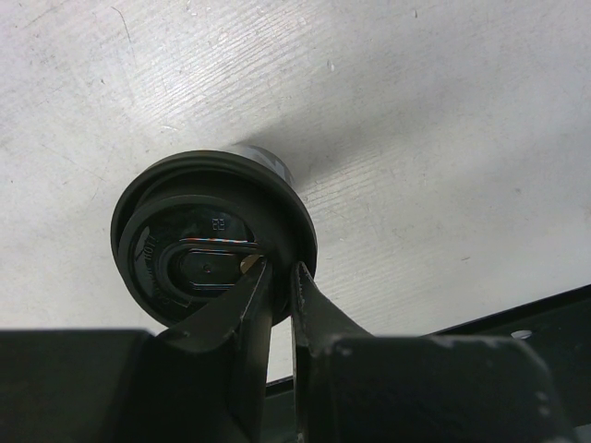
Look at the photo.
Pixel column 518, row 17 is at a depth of 20.2 centimeters.
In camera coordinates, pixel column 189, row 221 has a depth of 14.0 centimeters.
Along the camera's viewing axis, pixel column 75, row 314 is 30.5 centimeters out.
